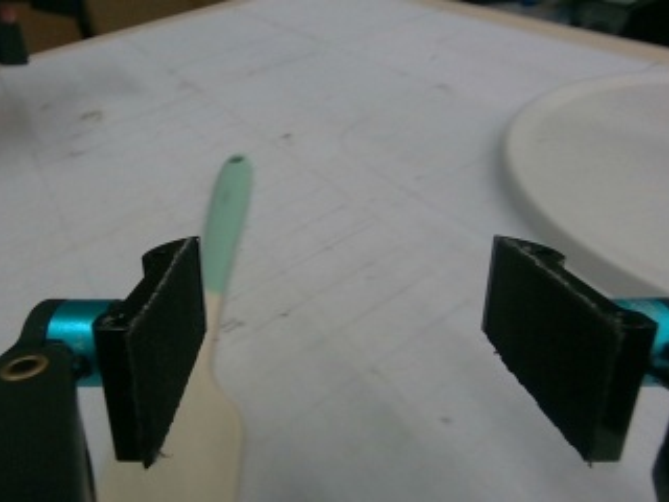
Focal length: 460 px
### Which of pixel (488, 406) and pixel (116, 373) is the camera farther from?
Pixel (488, 406)

### Compare the depth of pixel (155, 63) and pixel (287, 289); which is closer to the camera?
Pixel (287, 289)

### Pixel (544, 53) and pixel (473, 126): which one is nearer to the camera?
Pixel (473, 126)

### What's the distance from my viewpoint to pixel (195, 80)?
35.9 centimetres

### How far is it from pixel (155, 63) over to pixel (116, 373)?
39.4 centimetres

